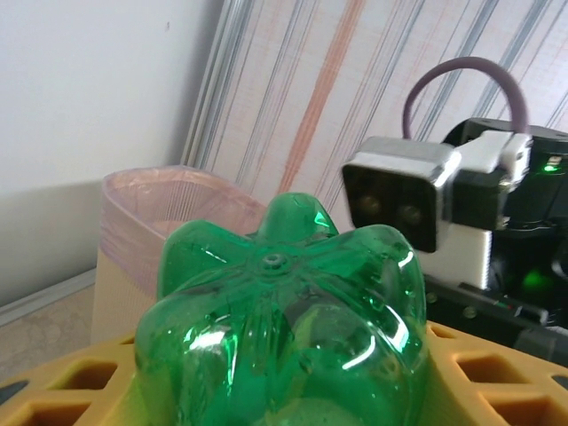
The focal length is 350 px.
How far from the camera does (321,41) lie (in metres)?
0.71

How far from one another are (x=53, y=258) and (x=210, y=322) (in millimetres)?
809

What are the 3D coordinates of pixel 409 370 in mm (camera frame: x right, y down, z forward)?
(25, 31, 67)

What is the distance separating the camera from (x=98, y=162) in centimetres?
71.1

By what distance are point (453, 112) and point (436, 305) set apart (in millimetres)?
606

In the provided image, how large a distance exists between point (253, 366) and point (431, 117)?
27.71 inches

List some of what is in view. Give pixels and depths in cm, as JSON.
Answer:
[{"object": "bottle", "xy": [284, 328], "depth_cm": 6.2}]

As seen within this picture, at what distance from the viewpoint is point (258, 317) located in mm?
64

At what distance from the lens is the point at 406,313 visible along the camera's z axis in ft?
0.23

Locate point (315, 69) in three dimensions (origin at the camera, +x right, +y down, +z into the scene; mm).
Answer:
(74, -297, 727)

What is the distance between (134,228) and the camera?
0.43 metres

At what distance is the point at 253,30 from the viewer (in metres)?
0.76

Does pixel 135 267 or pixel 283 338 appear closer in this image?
pixel 283 338

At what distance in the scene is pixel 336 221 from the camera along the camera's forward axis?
0.77m

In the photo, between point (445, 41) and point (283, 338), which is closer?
point (283, 338)

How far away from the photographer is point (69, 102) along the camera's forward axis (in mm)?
597

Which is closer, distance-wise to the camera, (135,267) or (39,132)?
(135,267)

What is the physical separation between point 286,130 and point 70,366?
2.427 ft
